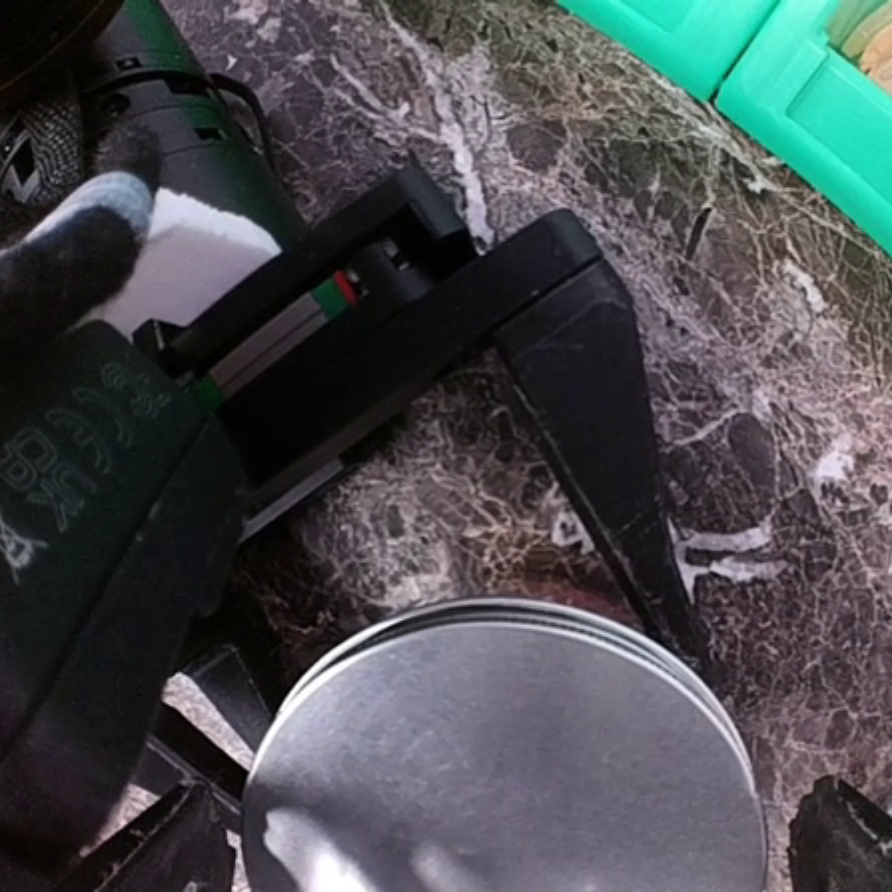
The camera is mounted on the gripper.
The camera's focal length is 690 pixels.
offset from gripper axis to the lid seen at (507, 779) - 0.000 meters to the left / 0.010 meters up
